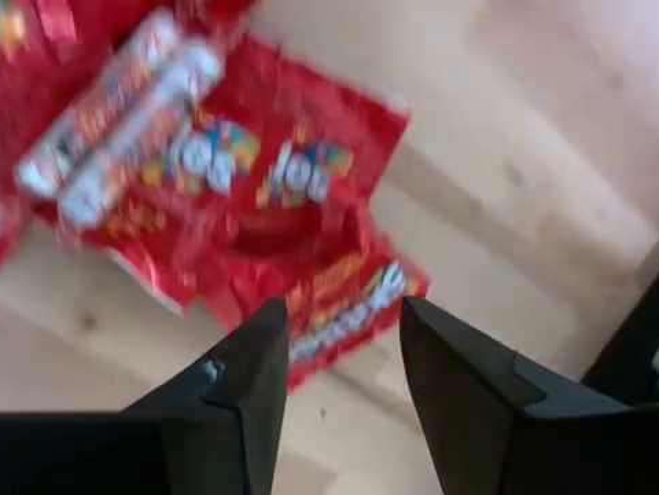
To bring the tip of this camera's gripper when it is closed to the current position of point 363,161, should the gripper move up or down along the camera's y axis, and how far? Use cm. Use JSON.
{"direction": "up", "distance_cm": 4.8}

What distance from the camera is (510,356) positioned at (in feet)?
0.248

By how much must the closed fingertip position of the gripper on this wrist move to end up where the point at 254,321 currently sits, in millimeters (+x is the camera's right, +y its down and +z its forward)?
(-21, -3, -21)

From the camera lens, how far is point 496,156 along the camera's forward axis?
0.183 m

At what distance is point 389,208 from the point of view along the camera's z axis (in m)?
0.177

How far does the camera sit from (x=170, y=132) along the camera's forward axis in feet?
0.432

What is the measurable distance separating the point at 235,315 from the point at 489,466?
104mm

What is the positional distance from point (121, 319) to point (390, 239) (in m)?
0.107

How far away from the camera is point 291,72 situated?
0.468 feet

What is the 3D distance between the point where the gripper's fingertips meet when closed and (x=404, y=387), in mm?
102

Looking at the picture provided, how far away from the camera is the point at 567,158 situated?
19.1cm

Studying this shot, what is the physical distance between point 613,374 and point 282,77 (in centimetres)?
19.9

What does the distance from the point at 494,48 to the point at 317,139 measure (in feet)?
0.274

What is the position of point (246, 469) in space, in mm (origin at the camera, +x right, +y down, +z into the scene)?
(-11, 30, 60)

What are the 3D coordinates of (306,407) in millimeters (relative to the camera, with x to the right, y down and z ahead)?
(-10, 68, 189)

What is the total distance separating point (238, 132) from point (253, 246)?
0.123 feet

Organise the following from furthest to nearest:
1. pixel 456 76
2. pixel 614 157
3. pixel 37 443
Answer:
1. pixel 614 157
2. pixel 456 76
3. pixel 37 443

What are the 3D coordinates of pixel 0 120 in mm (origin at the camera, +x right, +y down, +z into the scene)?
(-94, -36, 123)

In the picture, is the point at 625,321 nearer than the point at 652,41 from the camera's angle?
No

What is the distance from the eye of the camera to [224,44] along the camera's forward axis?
0.437ft

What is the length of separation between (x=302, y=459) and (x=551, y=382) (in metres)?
0.153

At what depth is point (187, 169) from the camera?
0.449 ft

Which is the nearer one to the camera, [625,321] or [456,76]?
[456,76]

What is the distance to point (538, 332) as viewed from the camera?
20.8cm

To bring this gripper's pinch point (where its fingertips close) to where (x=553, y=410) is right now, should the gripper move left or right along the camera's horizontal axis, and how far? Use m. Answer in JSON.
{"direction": "right", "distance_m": 0.023}

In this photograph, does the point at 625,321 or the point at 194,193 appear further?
the point at 625,321

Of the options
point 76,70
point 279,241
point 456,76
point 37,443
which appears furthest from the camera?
point 456,76
